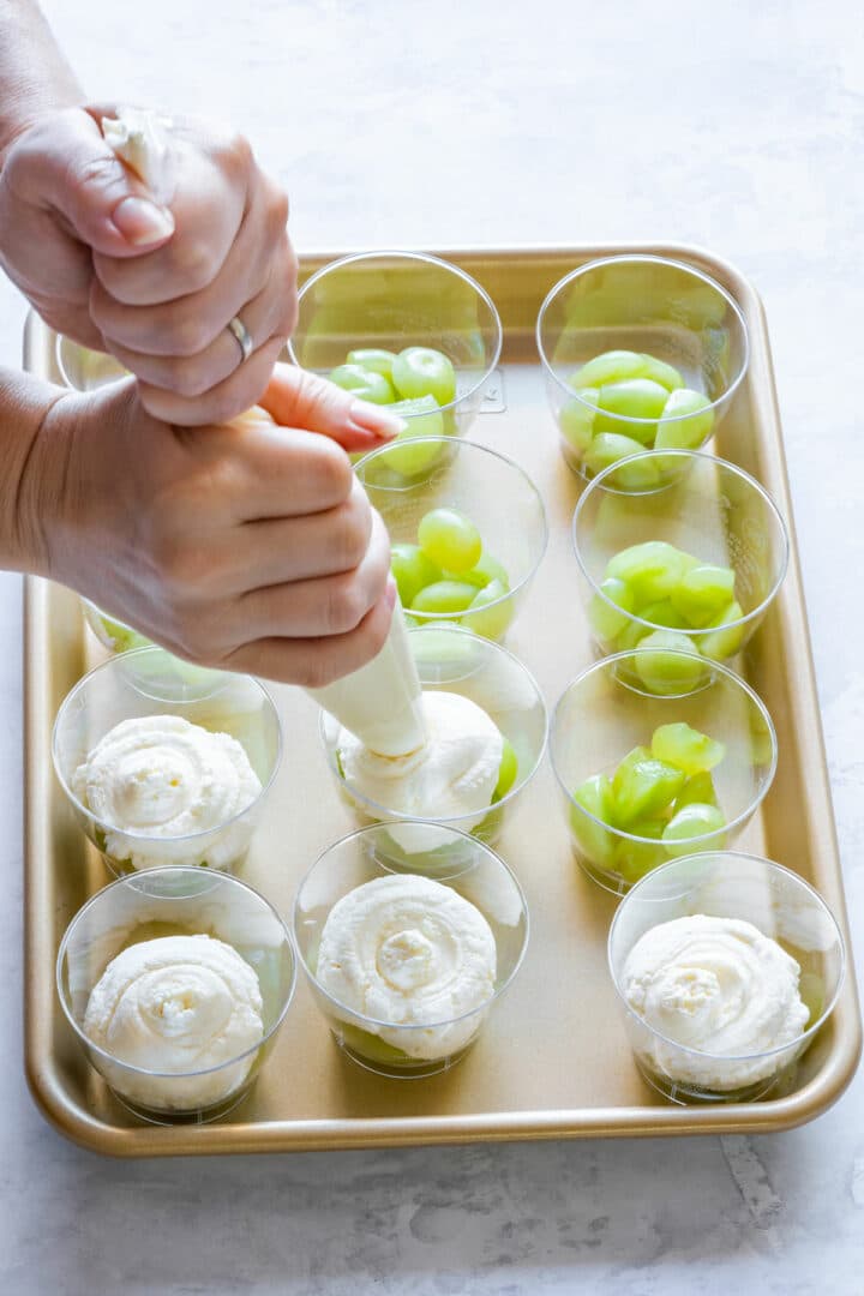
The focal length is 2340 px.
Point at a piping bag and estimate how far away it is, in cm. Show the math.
Pixel: (387, 673)
Edge pixels: (123, 108), (402, 750)
Span in the image = sqrt((402 - 123)^2 + (750 - 108)^2) = 700 px
Physical span: about 23.8 cm
Distance = focal length * physical span / span in the image = 2340 * 23.8 / 700 = 79.6 cm
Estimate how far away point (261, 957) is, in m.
0.845
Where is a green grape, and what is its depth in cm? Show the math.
Pixel: (587, 827)
Edge pixels: (592, 775), (598, 864)
Span in the image = sqrt((598 - 592)^2 + (864 - 775)^2) = 89 px
Physical span: about 3.3 cm
Distance = focal length * physical span / span in the image = 2340 * 3.3 / 89 = 86.8 cm
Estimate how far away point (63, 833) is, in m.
0.880
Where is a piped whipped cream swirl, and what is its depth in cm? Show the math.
Pixel: (409, 961)
Edge pixels: (346, 895), (475, 1032)
Span in the image = sqrt((475 - 346)^2 + (1032 - 895)^2) = 188 px
Physical span: about 6.6 cm
Distance = focal length * physical span / span in the image = 2340 * 6.6 / 188 = 82.1 cm
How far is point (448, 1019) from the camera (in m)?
0.808
